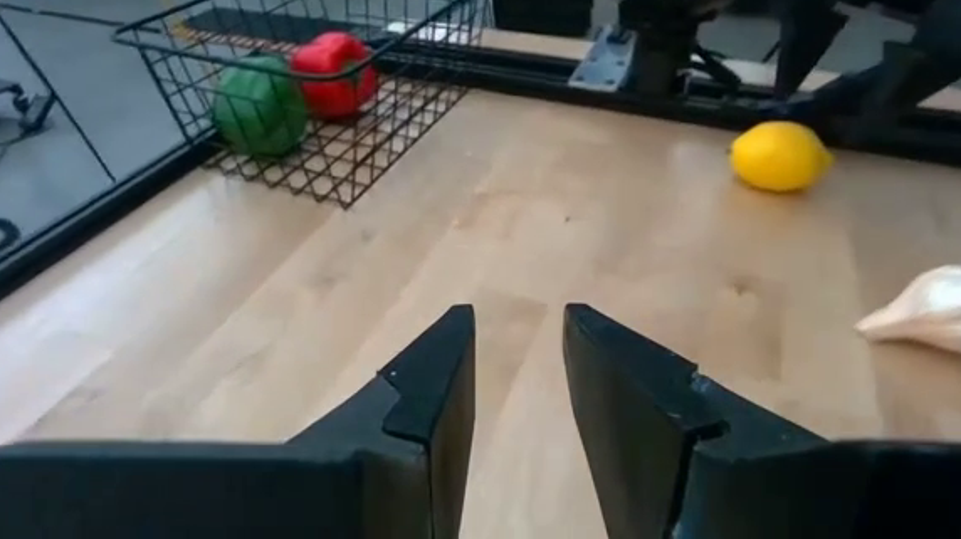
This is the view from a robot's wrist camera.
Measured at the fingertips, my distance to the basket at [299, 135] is 438 mm.
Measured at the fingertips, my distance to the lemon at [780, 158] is 395 mm.
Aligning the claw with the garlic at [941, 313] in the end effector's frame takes 253 mm to the right and 84 mm down.
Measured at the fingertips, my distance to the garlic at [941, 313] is 318 mm.
